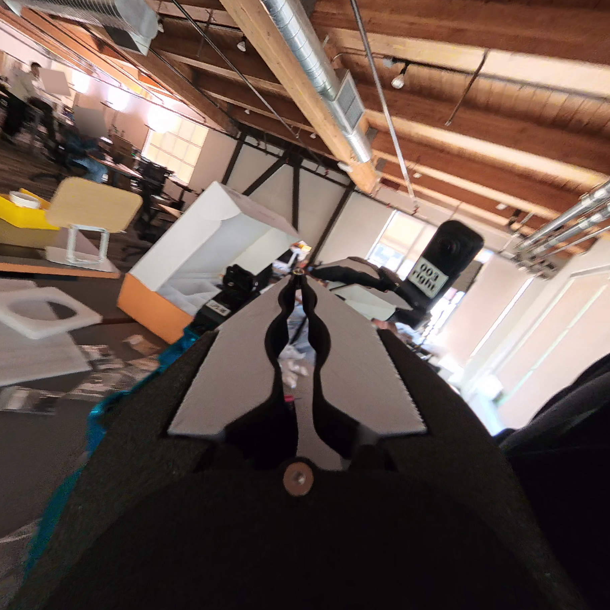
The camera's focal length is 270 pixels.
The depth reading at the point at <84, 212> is 1.12 m.
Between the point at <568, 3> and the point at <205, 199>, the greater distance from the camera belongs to the point at <568, 3>.
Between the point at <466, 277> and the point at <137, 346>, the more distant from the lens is the point at <466, 277>.
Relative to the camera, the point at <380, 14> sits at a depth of 2.32 m.
